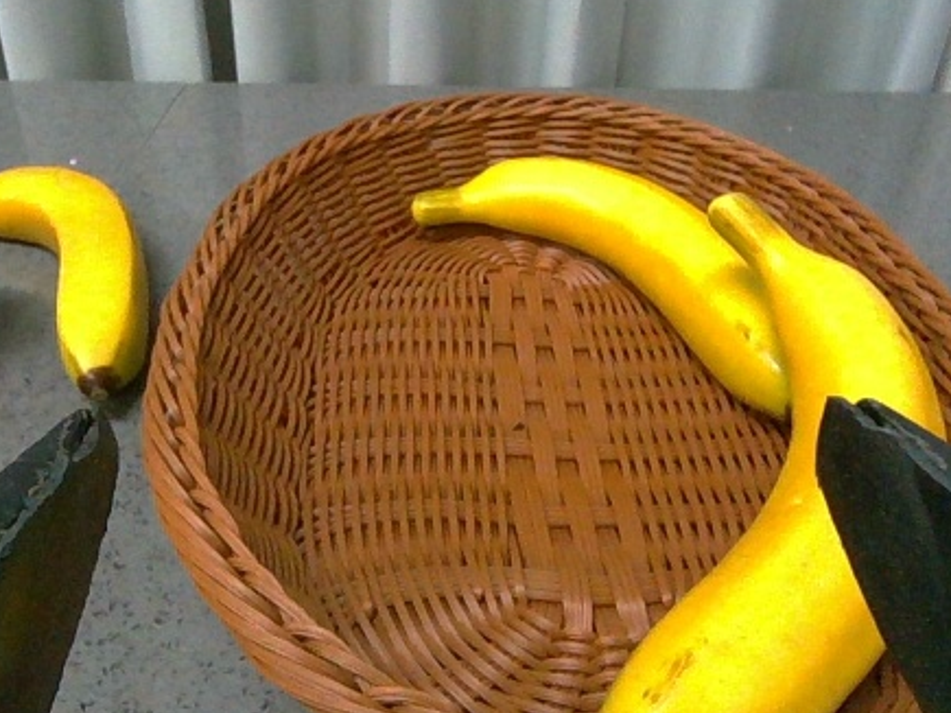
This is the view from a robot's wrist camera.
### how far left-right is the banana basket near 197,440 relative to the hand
left by 5.5 cm

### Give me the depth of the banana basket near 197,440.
approx. 23.3 cm

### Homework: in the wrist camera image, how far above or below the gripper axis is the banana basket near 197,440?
down by 9.6 cm

